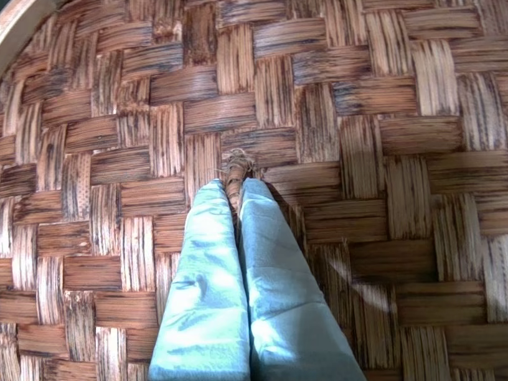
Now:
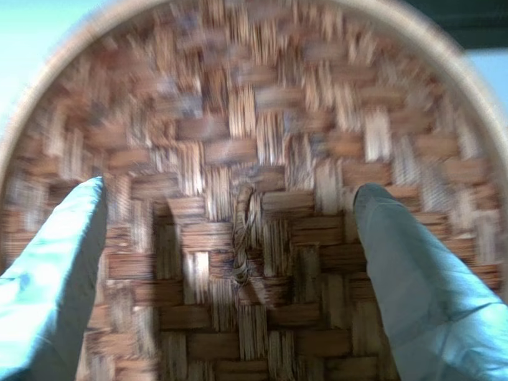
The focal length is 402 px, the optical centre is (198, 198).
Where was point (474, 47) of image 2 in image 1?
hidden
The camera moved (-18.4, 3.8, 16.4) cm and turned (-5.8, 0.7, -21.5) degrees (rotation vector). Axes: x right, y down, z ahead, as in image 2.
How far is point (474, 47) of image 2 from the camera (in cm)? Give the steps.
Match in image 1: hidden, so can't triangulate
Estimated depth ~ 26.4 cm
